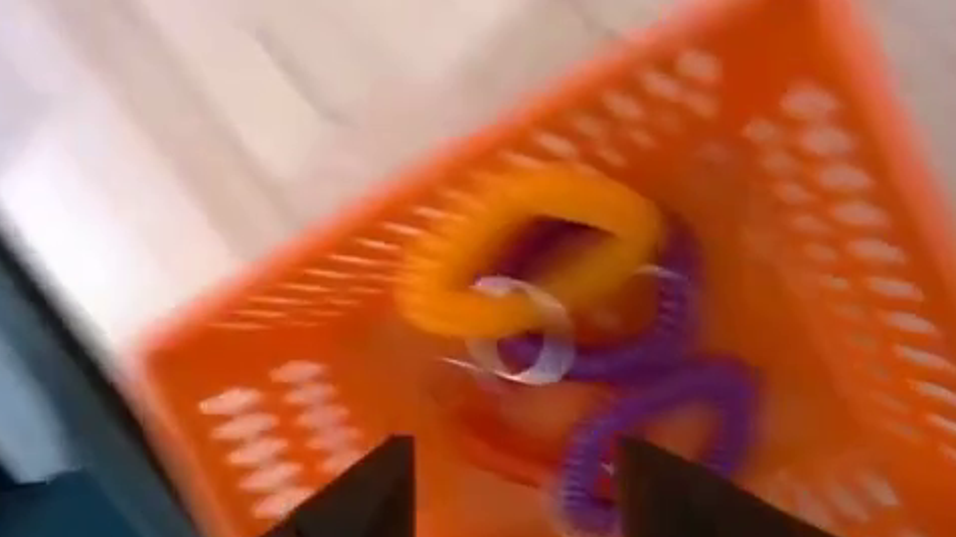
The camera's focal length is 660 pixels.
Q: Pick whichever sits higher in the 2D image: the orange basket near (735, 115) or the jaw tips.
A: the orange basket near (735, 115)
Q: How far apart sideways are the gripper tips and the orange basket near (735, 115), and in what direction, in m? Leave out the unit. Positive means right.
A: 0.050
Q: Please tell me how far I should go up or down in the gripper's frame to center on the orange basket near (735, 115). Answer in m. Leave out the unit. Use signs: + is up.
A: 0.055
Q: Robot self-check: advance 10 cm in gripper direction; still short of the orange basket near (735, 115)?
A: no
